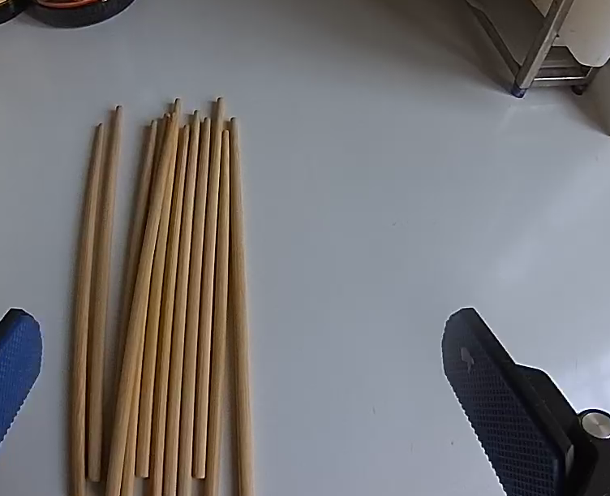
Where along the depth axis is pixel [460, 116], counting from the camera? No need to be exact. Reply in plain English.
Pixel [460, 116] appears at a camera distance of 34 cm.
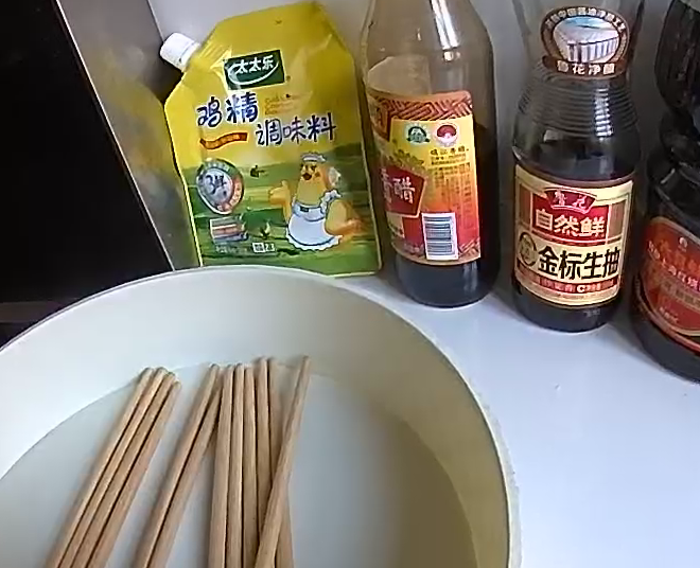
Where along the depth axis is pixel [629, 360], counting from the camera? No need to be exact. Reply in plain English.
Pixel [629, 360] appears at a camera distance of 33 cm.
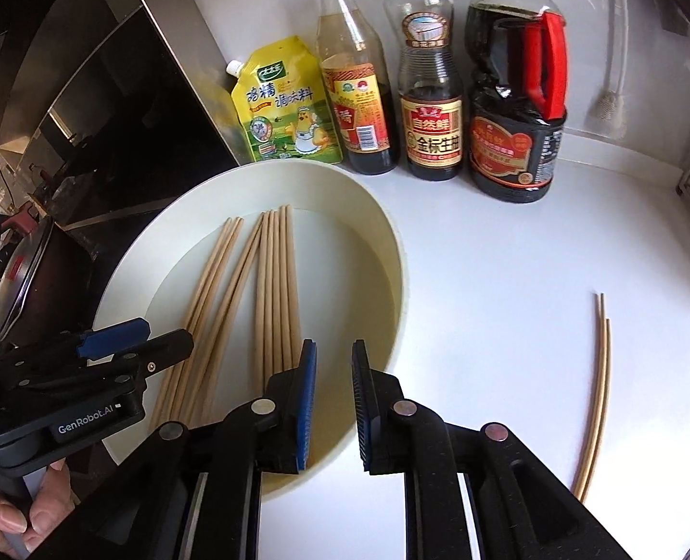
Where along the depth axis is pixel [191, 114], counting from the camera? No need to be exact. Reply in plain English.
Pixel [191, 114] appears at a camera distance of 28 cm.
